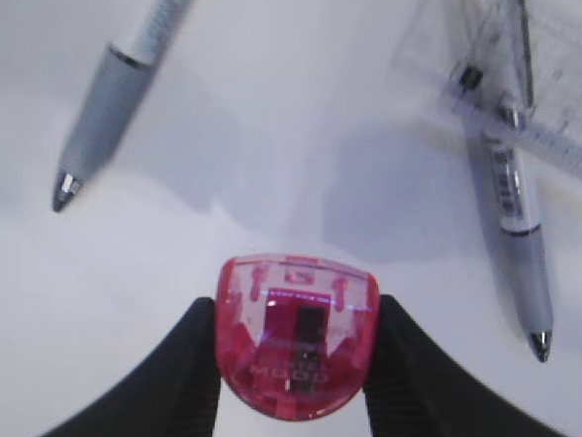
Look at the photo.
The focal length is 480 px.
* **the spot at pixel (366,340) distance from lens:** 10.4 cm
* **depth reading for the spot at pixel (468,336):** 18.2 cm
* **the spot at pixel (178,242) camera range:** 16.9 cm
